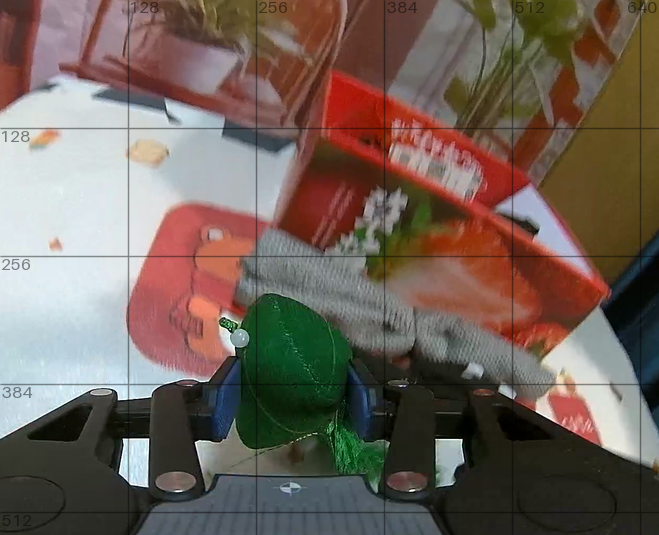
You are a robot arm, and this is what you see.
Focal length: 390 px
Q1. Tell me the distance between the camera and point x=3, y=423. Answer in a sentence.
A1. That's 142 mm.

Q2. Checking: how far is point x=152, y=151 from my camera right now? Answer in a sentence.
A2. Its depth is about 380 mm.

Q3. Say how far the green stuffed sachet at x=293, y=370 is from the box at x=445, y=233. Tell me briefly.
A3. Best guess: 191 mm.

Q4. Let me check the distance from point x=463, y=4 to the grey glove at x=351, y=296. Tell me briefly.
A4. About 567 mm, straight-line.

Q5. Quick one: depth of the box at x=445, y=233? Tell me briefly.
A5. Somewhere near 280 mm.

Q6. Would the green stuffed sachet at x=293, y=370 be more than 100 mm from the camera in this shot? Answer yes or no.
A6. Yes

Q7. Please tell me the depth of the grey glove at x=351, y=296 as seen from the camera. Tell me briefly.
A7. Estimated at 286 mm.

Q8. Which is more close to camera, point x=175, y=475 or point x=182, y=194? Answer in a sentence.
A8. Point x=175, y=475 is closer to the camera.

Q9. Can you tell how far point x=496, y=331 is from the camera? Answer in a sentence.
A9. I'd estimate 340 mm.

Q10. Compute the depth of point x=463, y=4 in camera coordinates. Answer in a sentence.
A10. It's 529 mm away.

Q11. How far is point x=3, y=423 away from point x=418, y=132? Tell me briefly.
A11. About 486 mm apart.

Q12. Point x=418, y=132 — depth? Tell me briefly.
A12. 454 mm from the camera.

